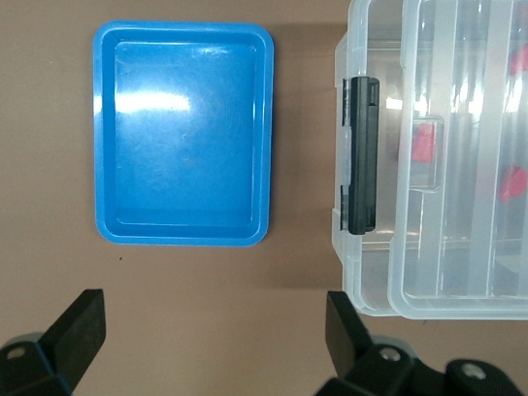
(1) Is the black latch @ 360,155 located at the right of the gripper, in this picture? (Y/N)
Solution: Y
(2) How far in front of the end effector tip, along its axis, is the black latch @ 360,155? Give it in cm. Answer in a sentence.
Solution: The fingertips would draw even with the black latch @ 360,155 after a forward move of 25.5 cm.
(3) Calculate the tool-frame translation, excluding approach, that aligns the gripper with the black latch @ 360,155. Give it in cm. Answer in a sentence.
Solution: In the gripper's frame, pointing the fingers straight at the black latch @ 360,155 calls for a shift of 14.4 cm to the right and 5.7 cm up.
